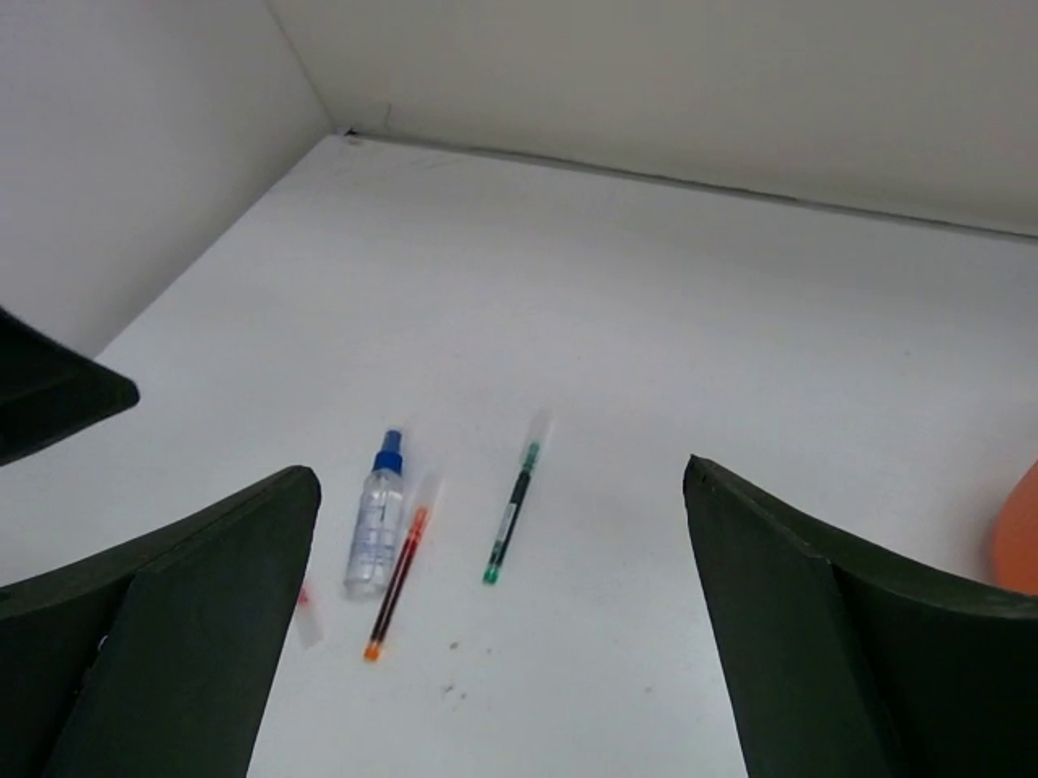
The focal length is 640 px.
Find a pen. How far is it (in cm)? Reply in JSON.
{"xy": [542, 422], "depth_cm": 51.9}
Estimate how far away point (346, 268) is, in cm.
68.4
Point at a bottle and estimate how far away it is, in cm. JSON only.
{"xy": [377, 534], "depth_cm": 46.3}
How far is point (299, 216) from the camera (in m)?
0.759
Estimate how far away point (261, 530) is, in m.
0.118
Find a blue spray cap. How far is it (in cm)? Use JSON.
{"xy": [386, 461], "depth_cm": 50.0}
